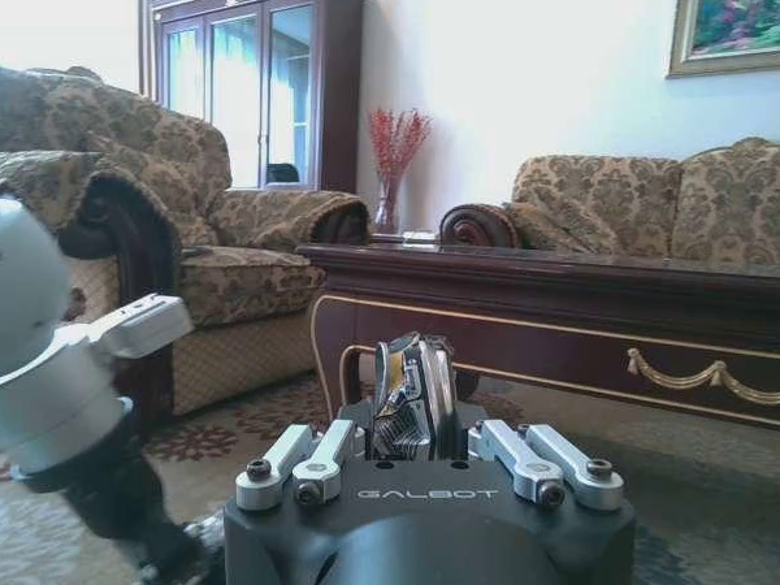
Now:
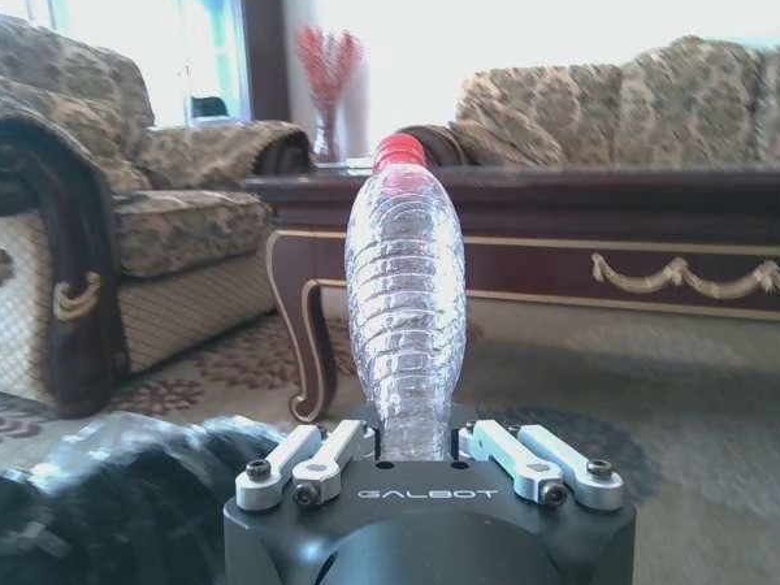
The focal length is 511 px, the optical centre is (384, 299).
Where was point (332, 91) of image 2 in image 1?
[396, 167]
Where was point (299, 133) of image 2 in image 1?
[359, 204]
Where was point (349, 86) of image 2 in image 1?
[413, 163]
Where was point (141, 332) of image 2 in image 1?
[188, 377]
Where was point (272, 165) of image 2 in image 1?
[331, 231]
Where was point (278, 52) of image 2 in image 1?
[351, 129]
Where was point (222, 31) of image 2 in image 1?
[303, 108]
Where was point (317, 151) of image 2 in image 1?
[377, 221]
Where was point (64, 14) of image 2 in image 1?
[167, 89]
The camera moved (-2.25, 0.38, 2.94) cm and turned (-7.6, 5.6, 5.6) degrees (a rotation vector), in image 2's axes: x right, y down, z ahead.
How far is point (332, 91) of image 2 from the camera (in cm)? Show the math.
Match in image 1: (396, 167)
Lens distortion: small
Without the rotation = (396, 167) rotated by (7.6, -5.6, -5.6) degrees = (328, 93)
Parallax in x = 328 - 332 = -4 px, too small to triangulate
Depth ≈ 287.2 cm
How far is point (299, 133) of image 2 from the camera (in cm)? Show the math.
Match in image 1: (359, 204)
Lens distortion: small
Without the rotation = (359, 204) rotated by (7.6, -5.6, -5.6) degrees = (294, 136)
Parallax in x = 294 - 299 = -5 px, too small to triangulate
Depth ≈ 171.6 cm
